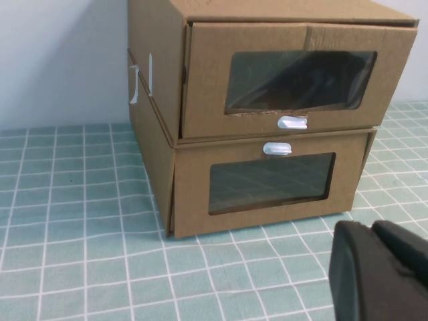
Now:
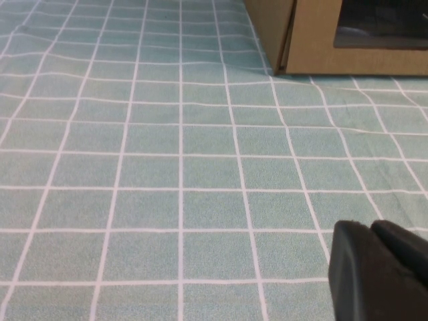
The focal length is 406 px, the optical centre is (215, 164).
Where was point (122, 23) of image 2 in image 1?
[30, 195]
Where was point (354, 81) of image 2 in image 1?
[230, 234]
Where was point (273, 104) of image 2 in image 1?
[165, 273]
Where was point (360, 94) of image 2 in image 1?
[234, 250]
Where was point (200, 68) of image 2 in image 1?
[103, 240]
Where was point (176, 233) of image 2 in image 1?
out of view
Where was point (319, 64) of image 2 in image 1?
[201, 227]
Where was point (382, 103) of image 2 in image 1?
[251, 259]
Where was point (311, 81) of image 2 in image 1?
[197, 240]
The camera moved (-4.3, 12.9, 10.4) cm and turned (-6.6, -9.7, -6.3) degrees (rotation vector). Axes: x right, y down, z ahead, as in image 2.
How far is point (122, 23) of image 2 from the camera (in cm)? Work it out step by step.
In image 1: (30, 195)
Lens distortion: small
With the camera's turn undone = (30, 195) rotated by (6.6, 9.7, 6.3) degrees = (108, 132)
Parallax in y = 132 - 23 = 109 px
Pixels from centre = 132 - 164 = -32 px
Depth = (focal length × move down - pixels from centre × move ahead) / parallax = (406 × 12.9 - (-32) × 10.4) / 109 = (5237.4 - (-332.8)) / 109 = 5570.2 / 109 = 51.1 cm
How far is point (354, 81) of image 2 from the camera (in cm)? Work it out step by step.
In image 1: (230, 234)
Lens distortion: small
With the camera's turn undone = (230, 234) rotated by (6.6, 9.7, 6.3) degrees = (294, 192)
Parallax in y = 192 - 81 = 111 px
Pixels from centre = 192 - 164 = 28 px
Depth = (focal length × move down - pixels from centre × move ahead) / parallax = (406 × 12.9 - 28 × 10.4) / 111 = (5237.4 - 291.2) / 111 = 4946.2 / 111 = 44.6 cm
